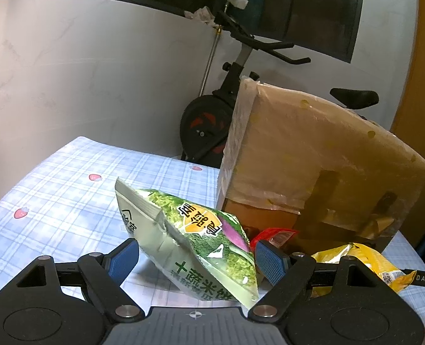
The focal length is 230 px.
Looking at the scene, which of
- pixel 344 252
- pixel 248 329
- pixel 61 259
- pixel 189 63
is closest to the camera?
pixel 248 329

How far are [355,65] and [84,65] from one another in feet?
4.486

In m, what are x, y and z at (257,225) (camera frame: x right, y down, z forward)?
(0.056, 0.064, 0.275)

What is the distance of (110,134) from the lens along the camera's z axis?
1.128 metres

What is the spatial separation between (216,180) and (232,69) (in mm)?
888

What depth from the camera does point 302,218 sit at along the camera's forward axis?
267 millimetres

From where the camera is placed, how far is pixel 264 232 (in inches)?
10.62

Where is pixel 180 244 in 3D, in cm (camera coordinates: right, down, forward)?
(-2.4, 5.5, 17.1)

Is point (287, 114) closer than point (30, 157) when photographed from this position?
Yes

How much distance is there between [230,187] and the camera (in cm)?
26.0

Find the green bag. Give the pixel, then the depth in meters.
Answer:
(191, 241), 0.168 meters

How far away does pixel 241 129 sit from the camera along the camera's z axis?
256 millimetres

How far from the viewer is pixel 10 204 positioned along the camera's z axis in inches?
10.41

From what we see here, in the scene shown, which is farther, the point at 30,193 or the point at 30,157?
the point at 30,157

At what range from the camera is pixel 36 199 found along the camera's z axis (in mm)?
298

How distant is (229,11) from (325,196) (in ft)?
5.420

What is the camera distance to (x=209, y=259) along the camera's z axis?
6.38 inches

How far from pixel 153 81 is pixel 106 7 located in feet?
1.703
